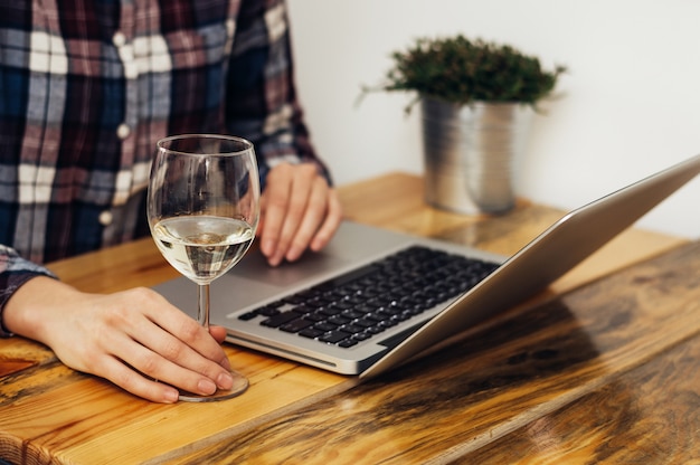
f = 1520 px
### How far from the camera would you say the laptop keyboard is?
[A] 1.32 metres
[B] 0.82 metres
[A]

### Which is nearer to us in this shot, the potted plant or point (300, 22)?
[A] the potted plant
[B] point (300, 22)
[A]

### depth of the wine glass
[A] 1.64 metres
[B] 1.14 metres
[C] 2.36 metres
[B]

